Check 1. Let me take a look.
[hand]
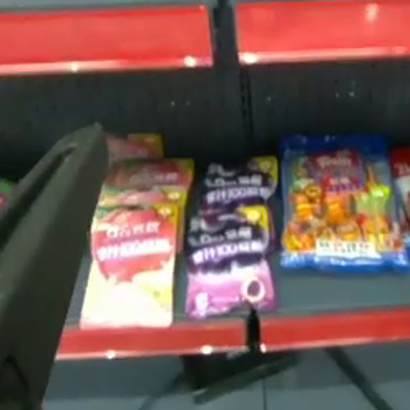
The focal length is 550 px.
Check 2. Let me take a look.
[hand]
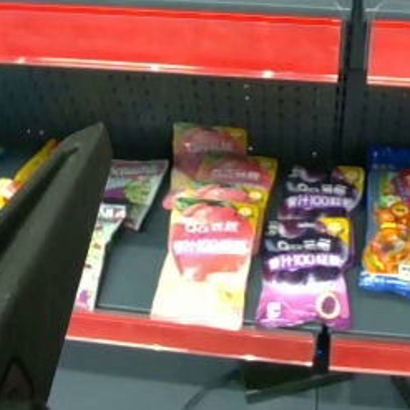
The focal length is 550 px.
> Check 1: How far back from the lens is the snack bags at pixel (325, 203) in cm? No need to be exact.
73 centimetres
